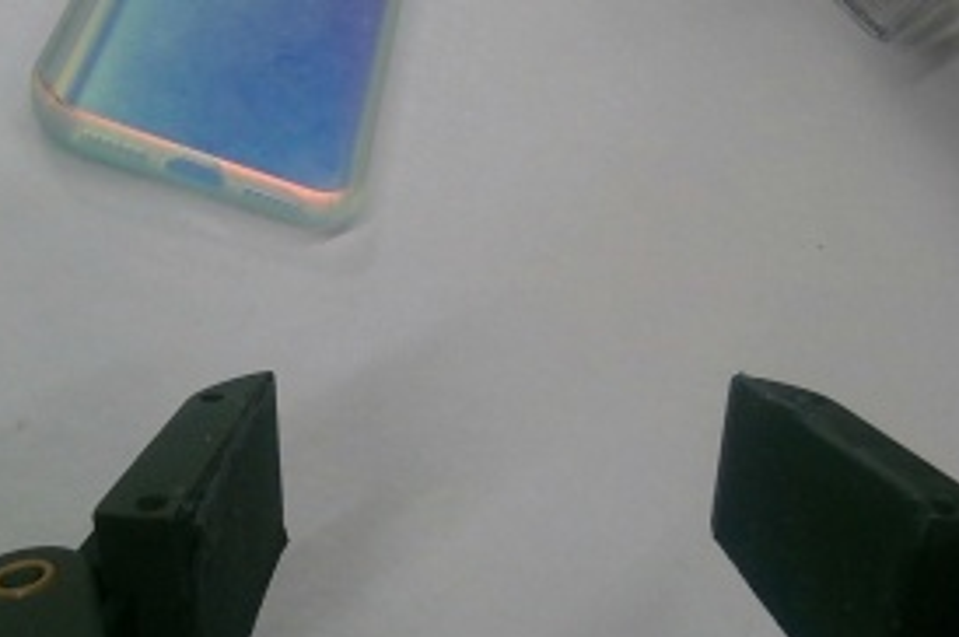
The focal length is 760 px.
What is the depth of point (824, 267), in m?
0.237
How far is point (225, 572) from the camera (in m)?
0.078
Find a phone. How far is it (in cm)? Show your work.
Pixel: (208, 96)
Edges: (43, 53), (372, 117)
Size in pixels = sqrt((372 - 43)^2 + (117 - 53)^2) = 335 px
Physical size ≈ 7.8 cm
Depth = focal length * physical size / size in pixels = 760 * 7.8 / 335 = 17.7 cm
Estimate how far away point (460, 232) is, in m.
0.193
